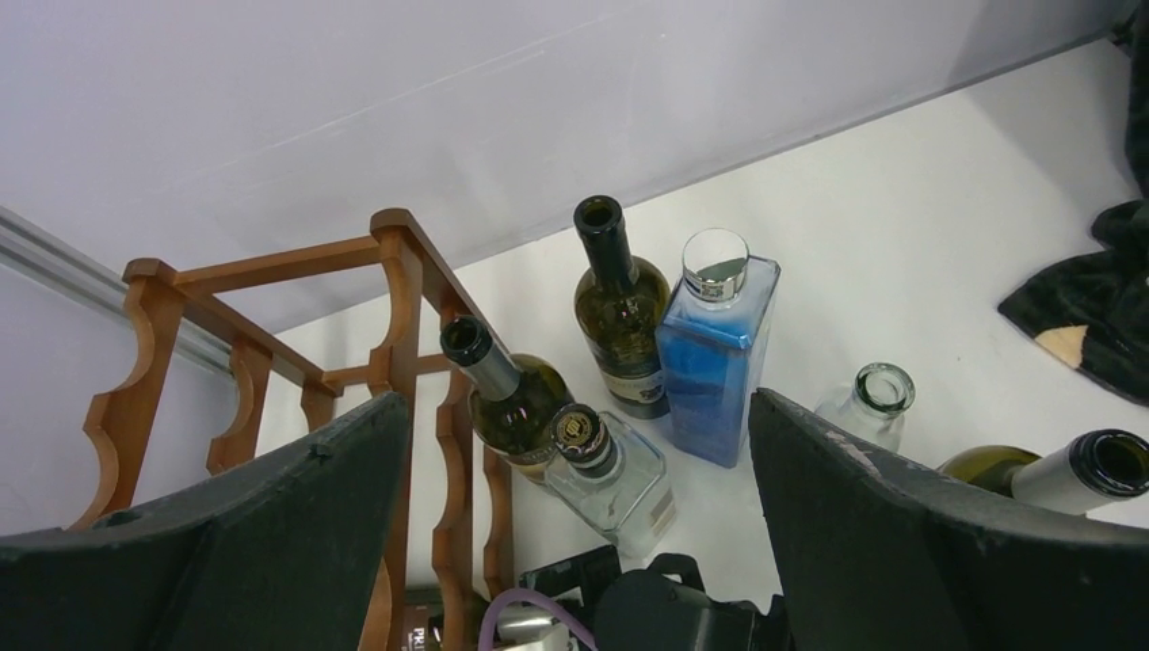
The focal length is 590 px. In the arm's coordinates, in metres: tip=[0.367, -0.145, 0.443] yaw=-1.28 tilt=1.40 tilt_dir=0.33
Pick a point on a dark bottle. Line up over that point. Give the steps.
Dark bottle: pixel (520, 393)
Going straight down, the gripper lands at: (677, 584)
Error right in the picture ~ -0.084 m
Error up in the picture ~ 0.099 m
Picture right, in the arm's axes = (cos(yaw), sin(yaw)) = (cos(-1.28), sin(-1.28)) = (0.287, -0.958)
Picture up, in the arm's axes = (-sin(yaw), cos(yaw)) = (0.958, 0.287)
Move = error right * picture right + error up * picture up = -0.084 * (0.287, -0.958) + 0.099 * (0.958, 0.287) = (0.071, 0.109) m
Goal = tip + move = (0.367, -0.145) + (0.071, 0.109) = (0.438, -0.036) m
Distance to move = sqrt(0.071**2 + 0.109**2) = 0.130 m
Lined up before the move (within 0.02 m)? 0.130 >= 0.02, so no
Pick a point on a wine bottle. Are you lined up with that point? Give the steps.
Wine bottle: pixel (623, 290)
Going straight down, the gripper lands at: (677, 584)
Error right in the picture ~ -0.010 m
Error up in the picture ~ 0.167 m
Picture right, in the arm's axes = (cos(yaw), sin(yaw)) = (cos(-1.28), sin(-1.28)) = (0.287, -0.958)
Picture up, in the arm's axes = (-sin(yaw), cos(yaw)) = (0.958, 0.287)
Move = error right * picture right + error up * picture up = -0.010 * (0.287, -0.958) + 0.167 * (0.958, 0.287) = (0.157, 0.058) m
Goal = tip + move = (0.367, -0.145) + (0.157, 0.058) = (0.524, -0.087) m
Distance to move = sqrt(0.157**2 + 0.058**2) = 0.167 m
Lined up (within 0.02 m)? 0.167 >= 0.02, so no
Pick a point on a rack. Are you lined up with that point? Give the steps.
Rack: pixel (170, 297)
Going straight down, the gripper lands at: (677, 584)
Error right in the picture ~ -0.354 m
Error up in the picture ~ 0.182 m
Picture right, in the arm's axes = (cos(yaw), sin(yaw)) = (cos(-1.28), sin(-1.28)) = (0.287, -0.958)
Picture up, in the arm's axes = (-sin(yaw), cos(yaw)) = (0.958, 0.287)
Move = error right * picture right + error up * picture up = -0.354 * (0.287, -0.958) + 0.182 * (0.958, 0.287) = (0.073, 0.391) m
Goal = tip + move = (0.367, -0.145) + (0.073, 0.391) = (0.440, 0.246) m
Distance to move = sqrt(0.073**2 + 0.391**2) = 0.398 m
Lined up (within 0.02 m)? 0.398 >= 0.02, so no
